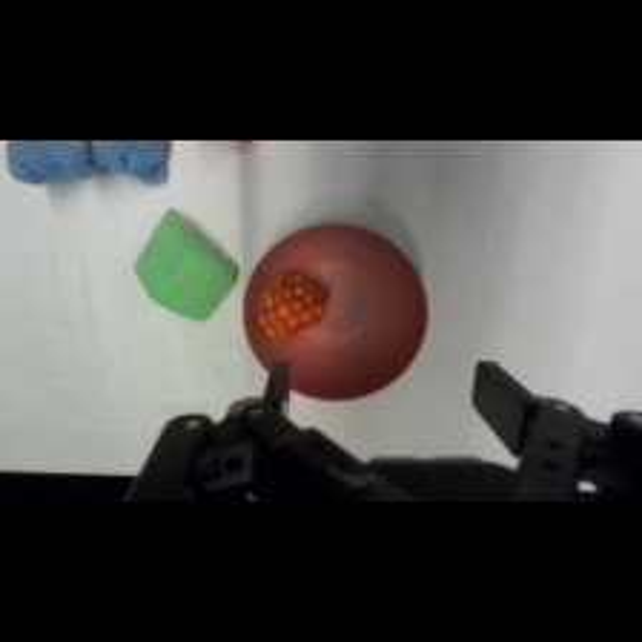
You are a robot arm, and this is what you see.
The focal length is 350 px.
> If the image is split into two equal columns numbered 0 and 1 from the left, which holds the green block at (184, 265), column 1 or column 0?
Column 0
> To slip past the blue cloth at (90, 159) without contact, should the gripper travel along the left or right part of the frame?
Right
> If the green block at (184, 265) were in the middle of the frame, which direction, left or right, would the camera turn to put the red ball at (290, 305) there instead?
Right
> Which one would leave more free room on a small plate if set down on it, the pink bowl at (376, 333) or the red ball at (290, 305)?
The red ball
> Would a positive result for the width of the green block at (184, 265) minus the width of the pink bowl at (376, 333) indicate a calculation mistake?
Yes
